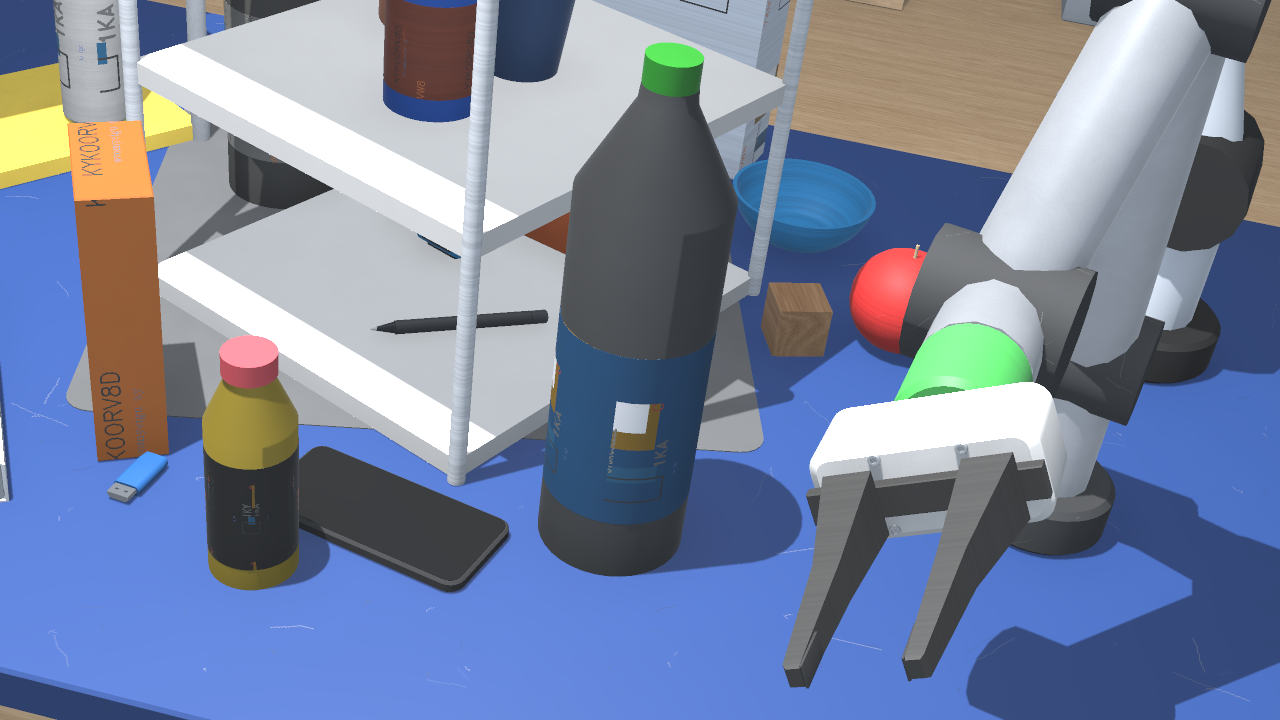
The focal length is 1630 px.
The picture puts the cube near (796, 319) at a depth of 115.3 centimetres.
The picture puts the pen near (451, 322) at a depth of 111.4 centimetres.
The picture puts the bottle near (251, 469) at a depth of 86.4 centimetres.
The picture puts the box near (119, 287) at a depth of 92.3 centimetres.
The picture puts the point at (470, 557) at a depth of 94.3 centimetres.
The picture puts the point at (1268, 31) at a depth of 415.4 centimetres.
